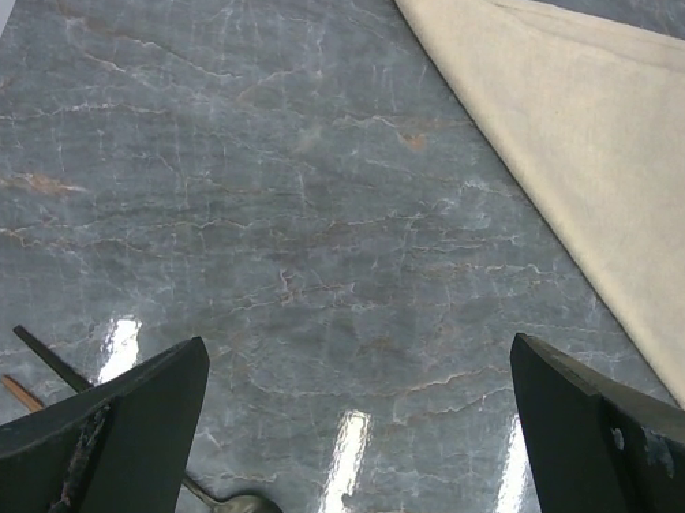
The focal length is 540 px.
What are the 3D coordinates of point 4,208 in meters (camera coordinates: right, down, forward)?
(-0.192, -0.027, 0.312)

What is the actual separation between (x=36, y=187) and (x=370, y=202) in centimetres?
20.5

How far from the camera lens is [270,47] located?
36.6 centimetres

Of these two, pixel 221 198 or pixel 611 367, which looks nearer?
pixel 221 198

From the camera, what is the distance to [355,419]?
1.161ft

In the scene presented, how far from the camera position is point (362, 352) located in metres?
0.360

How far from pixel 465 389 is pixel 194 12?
0.314 metres

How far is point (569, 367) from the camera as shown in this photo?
0.112m

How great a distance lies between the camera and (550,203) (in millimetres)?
415

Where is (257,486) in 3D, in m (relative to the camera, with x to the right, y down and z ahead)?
(-0.054, 0.145, 0.332)

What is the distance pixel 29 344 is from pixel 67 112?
138mm

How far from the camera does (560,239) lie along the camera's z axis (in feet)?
1.361

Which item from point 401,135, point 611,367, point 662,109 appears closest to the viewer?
point 401,135

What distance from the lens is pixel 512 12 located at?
1.391 ft

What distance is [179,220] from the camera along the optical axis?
337 millimetres

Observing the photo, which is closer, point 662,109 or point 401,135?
point 401,135

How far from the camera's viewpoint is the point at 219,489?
0.325m

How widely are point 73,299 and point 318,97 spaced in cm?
20.2

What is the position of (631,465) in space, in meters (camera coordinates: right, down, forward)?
(0.045, 0.033, 0.080)

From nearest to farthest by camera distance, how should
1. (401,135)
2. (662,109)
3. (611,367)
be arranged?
(401,135) → (611,367) → (662,109)

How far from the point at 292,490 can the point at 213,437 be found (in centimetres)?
6.2

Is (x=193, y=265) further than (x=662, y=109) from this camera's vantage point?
No

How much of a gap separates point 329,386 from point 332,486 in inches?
2.58
